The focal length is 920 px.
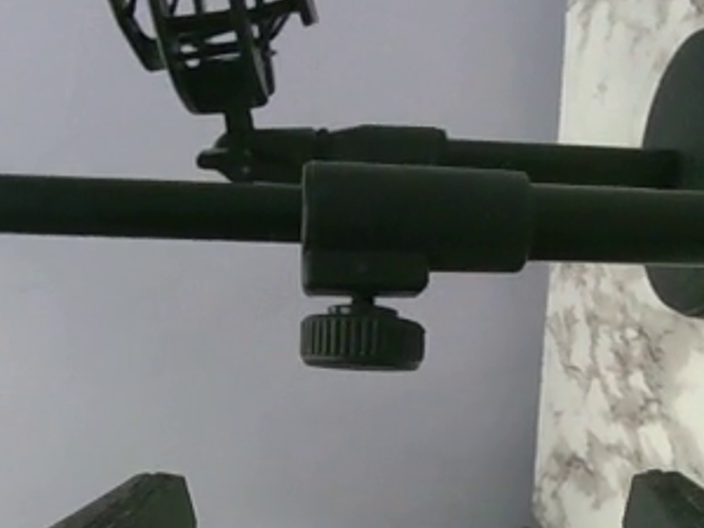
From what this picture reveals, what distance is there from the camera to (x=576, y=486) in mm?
521

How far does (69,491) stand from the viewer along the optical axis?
2.159 feet

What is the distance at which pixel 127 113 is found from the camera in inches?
25.07

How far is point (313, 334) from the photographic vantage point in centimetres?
16.5

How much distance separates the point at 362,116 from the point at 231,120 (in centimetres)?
31.4

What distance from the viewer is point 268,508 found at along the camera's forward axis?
0.662m

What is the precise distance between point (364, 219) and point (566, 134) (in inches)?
17.37

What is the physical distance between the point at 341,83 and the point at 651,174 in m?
0.332

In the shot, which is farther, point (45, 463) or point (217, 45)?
point (45, 463)

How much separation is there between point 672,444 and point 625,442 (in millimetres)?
63

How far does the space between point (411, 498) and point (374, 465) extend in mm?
38

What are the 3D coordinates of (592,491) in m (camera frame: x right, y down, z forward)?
(0.133, 0.125, 0.489)

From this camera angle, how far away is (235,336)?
65.0 centimetres

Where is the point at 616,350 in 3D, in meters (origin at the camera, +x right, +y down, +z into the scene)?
(0.135, 0.044, 0.461)

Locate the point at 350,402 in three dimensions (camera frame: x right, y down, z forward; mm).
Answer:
(0, 99, 656)

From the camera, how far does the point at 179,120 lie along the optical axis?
2.091 feet

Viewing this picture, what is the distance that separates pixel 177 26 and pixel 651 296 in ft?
0.801

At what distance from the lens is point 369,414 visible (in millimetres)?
657

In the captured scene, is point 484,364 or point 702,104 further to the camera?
point 484,364

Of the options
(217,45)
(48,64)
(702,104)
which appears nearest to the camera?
(217,45)

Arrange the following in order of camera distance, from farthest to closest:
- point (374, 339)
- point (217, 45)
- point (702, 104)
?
1. point (702, 104)
2. point (217, 45)
3. point (374, 339)

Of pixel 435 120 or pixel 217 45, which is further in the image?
pixel 435 120

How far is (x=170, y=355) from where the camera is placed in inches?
25.62
